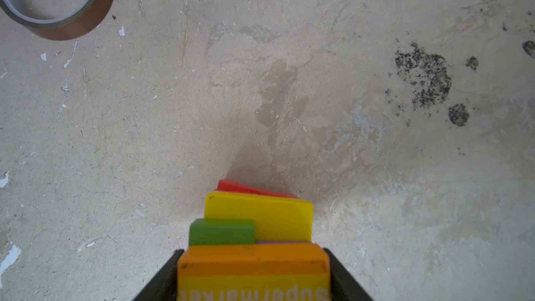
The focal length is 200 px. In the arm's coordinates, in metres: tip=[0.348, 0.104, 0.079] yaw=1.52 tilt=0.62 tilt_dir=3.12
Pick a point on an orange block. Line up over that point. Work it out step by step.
Orange block: pixel (253, 278)
Spot straight below the gripper: (249, 262)
Gap right in the image ≈ 0.003 m
Gap up in the image ≈ 0.002 m
Image right, in the arm's axes = (cos(yaw), sin(yaw)) = (cos(1.52), sin(1.52)) = (0.051, 0.999)
Image up, in the arm's axes = (-sin(yaw), cos(yaw)) = (-0.999, 0.051)
Move = gap right × image right + gap up × image up = 0.003 × (0.051, 0.999) + 0.002 × (-0.999, 0.051) = (-0.002, 0.003) m
Goal = tip + move = (0.348, 0.104) + (-0.002, 0.003) = (0.346, 0.107) m
Distance to move = √((-0.002)² + 0.003²) = 0.004 m
Lined up already (within 0.02 m)? 0.004 < 0.02, so yes
